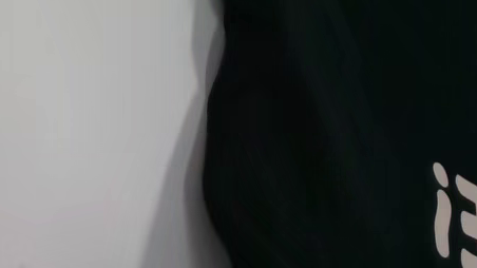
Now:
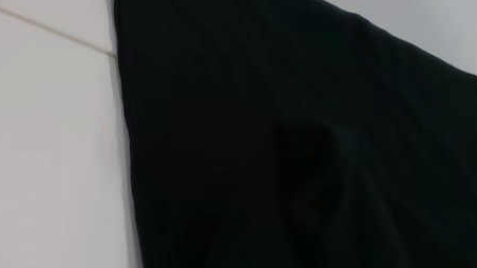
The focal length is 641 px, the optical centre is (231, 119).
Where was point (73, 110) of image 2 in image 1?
out of view
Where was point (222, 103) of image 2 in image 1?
out of view
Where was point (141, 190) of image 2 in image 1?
out of view
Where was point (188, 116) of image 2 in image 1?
out of view
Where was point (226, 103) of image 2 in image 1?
out of view
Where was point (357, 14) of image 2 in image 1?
out of view
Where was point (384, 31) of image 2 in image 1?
out of view
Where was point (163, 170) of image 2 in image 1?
out of view
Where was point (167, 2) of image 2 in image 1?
out of view
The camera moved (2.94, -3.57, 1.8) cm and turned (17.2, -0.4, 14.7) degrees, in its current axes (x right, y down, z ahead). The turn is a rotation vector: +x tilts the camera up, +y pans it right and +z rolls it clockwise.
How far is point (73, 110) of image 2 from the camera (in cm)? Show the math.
Same point in image 1: out of view, so can't triangulate
Depth by eye ≈ 28.5 cm
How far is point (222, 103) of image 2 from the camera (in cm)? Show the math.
Same point in image 1: out of view, so can't triangulate
Depth by eye ≈ 35.0 cm
